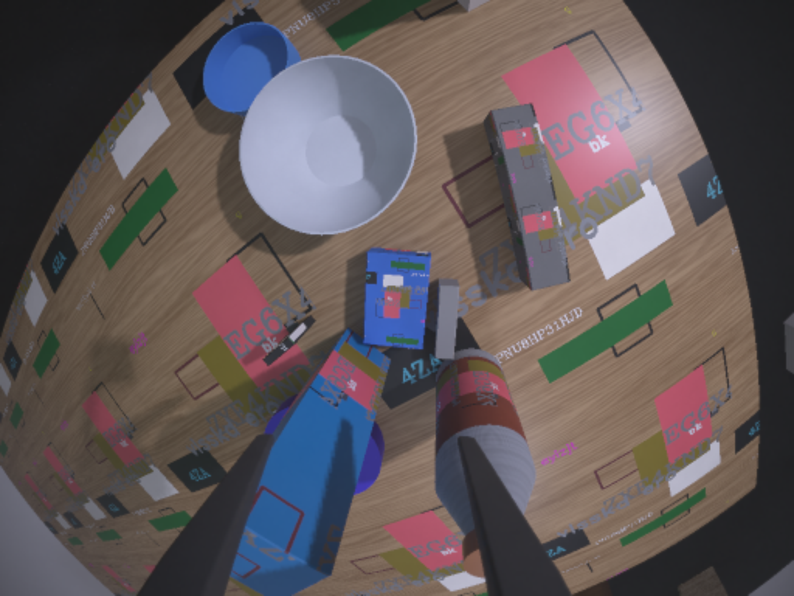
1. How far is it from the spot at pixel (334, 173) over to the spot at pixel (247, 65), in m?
Around 0.124 m
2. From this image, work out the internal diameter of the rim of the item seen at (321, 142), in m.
Around 0.117 m
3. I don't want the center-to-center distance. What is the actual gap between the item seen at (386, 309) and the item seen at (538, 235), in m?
Around 0.063 m
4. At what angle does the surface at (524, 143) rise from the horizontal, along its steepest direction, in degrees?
Around 0 degrees
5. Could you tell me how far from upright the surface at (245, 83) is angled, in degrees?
Around 90 degrees
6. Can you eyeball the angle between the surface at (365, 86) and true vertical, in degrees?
Around 33 degrees
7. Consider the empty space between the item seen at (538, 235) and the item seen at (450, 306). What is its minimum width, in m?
Around 0.048 m
